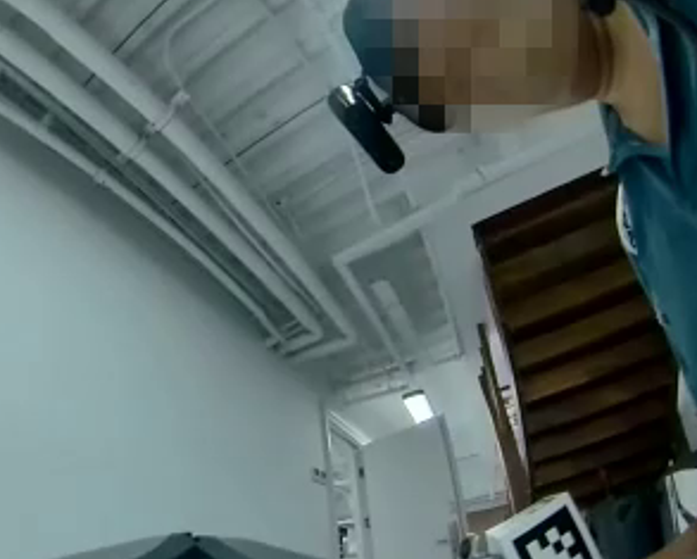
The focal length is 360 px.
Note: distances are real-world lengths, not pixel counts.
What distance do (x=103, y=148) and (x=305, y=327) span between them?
148.2 centimetres

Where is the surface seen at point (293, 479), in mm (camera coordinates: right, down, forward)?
(-240, 1108, 1828)

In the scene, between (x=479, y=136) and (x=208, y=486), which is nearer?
(x=208, y=486)

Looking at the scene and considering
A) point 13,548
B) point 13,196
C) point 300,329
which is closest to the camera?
point 13,548

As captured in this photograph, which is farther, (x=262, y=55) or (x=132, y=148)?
(x=262, y=55)

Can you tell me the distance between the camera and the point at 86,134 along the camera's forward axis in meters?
1.145

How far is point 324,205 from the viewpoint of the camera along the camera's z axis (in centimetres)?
197.6

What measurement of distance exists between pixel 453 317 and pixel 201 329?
5.679 feet

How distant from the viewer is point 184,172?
4.818ft

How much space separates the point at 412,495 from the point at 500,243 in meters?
1.983

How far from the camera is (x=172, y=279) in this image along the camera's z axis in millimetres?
1549

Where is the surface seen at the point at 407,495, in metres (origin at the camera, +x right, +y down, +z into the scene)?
(0.600, 1.706, 2.763)

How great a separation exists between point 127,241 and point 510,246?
6.941ft

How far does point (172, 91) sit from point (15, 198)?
2.578 ft

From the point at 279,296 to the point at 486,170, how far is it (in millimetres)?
1193

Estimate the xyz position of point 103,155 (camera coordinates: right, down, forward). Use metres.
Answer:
(-0.921, -0.558, 1.222)

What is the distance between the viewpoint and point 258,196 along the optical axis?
1823 mm

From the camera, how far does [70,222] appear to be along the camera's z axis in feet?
3.543

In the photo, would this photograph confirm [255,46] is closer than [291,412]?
Yes

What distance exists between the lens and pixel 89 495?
676 mm

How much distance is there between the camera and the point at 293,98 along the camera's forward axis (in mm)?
1564

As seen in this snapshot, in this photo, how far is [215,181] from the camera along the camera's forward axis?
132.4 centimetres

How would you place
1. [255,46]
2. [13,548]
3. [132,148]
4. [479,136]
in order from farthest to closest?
[479,136], [255,46], [132,148], [13,548]
